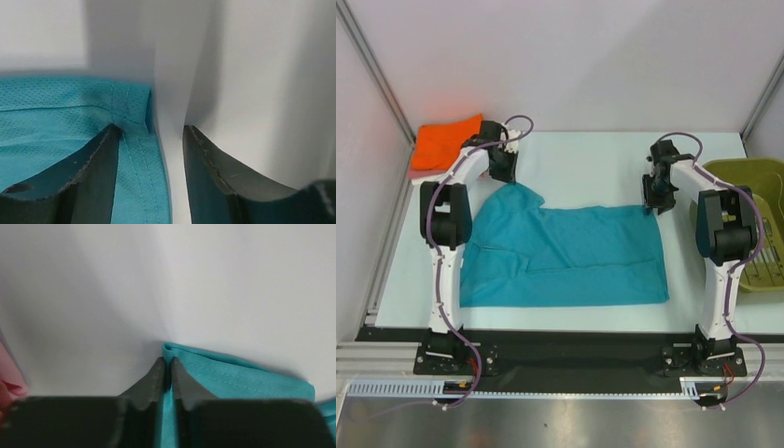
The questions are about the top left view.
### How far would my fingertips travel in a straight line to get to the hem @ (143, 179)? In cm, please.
roughly 4.1 centimetres

